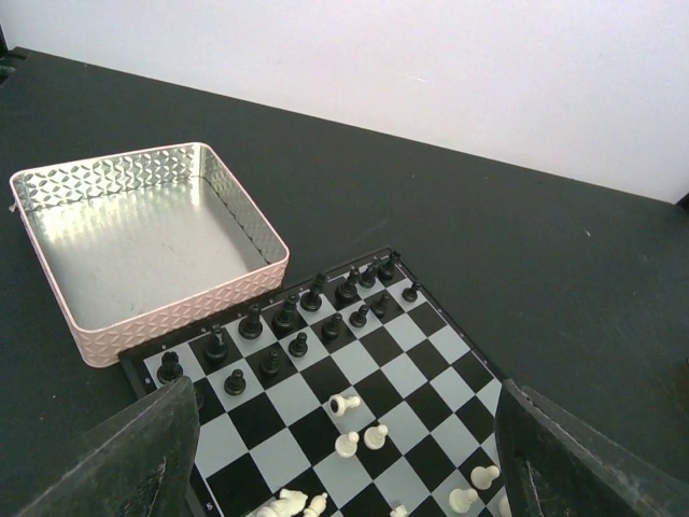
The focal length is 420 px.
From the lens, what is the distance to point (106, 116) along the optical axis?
0.490 meters

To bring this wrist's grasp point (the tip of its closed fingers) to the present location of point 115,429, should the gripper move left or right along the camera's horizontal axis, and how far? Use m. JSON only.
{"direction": "left", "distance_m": 0.038}

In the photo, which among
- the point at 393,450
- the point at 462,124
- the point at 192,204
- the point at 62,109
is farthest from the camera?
the point at 462,124

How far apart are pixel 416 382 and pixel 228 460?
16.3cm

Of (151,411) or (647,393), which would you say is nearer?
(151,411)

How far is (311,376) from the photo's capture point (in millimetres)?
336

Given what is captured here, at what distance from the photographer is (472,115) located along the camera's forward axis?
665 millimetres

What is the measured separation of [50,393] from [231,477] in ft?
0.457

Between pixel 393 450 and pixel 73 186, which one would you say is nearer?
pixel 393 450

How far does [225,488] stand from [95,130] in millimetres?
408

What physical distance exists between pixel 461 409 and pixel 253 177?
0.334 m

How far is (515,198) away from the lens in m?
0.641

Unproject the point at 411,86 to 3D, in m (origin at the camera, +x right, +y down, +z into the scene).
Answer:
(0.097, -0.258, 0.622)

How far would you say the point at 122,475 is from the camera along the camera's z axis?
66 mm

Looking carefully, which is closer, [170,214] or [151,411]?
[151,411]

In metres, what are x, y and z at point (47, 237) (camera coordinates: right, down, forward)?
(-0.257, -0.021, 0.359)

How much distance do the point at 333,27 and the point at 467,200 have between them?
0.295 metres

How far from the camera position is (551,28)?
572 millimetres

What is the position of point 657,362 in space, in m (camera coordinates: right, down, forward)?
(0.370, 0.120, 0.496)

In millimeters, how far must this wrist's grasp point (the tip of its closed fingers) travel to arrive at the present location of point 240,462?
223

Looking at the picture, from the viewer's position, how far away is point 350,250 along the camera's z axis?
462mm

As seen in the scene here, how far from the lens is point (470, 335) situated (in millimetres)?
435

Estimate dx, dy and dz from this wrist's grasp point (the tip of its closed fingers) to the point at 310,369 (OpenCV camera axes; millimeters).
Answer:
(-29, 54, 244)

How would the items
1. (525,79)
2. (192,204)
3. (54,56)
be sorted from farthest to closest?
(525,79)
(54,56)
(192,204)

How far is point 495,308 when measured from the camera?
0.472 metres

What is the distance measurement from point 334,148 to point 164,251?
0.946ft

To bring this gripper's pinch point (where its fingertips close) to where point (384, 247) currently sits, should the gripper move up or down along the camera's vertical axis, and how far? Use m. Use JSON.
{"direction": "up", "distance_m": 0.049}
